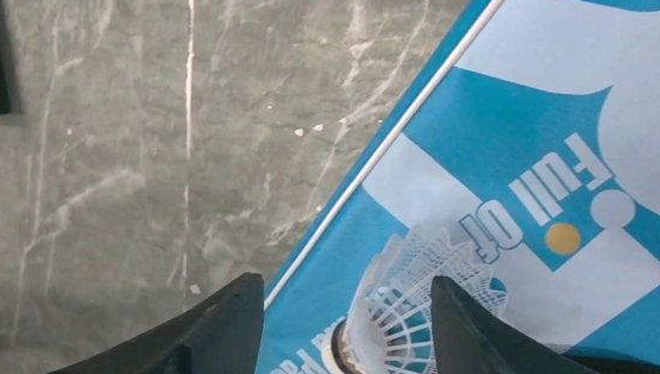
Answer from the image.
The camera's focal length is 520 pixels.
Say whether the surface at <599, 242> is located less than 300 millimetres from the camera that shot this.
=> yep
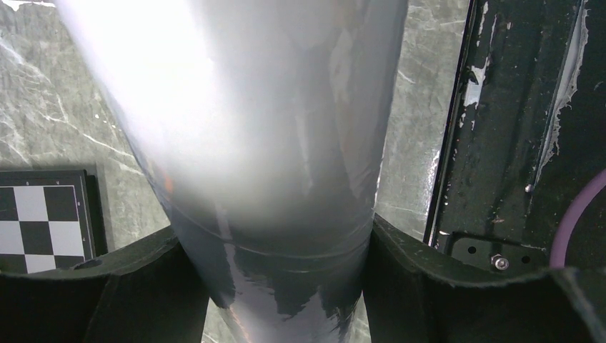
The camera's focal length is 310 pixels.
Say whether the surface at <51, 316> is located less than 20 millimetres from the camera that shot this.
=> nope
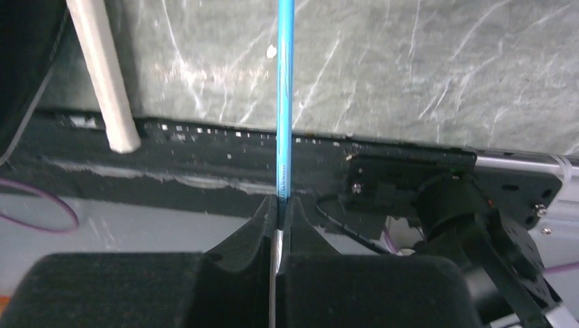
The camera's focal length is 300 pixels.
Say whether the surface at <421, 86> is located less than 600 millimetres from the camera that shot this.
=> yep
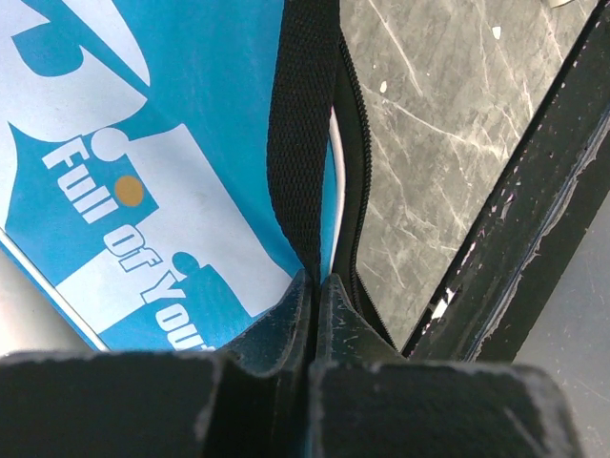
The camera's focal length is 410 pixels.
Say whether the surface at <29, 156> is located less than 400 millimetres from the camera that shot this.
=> yep
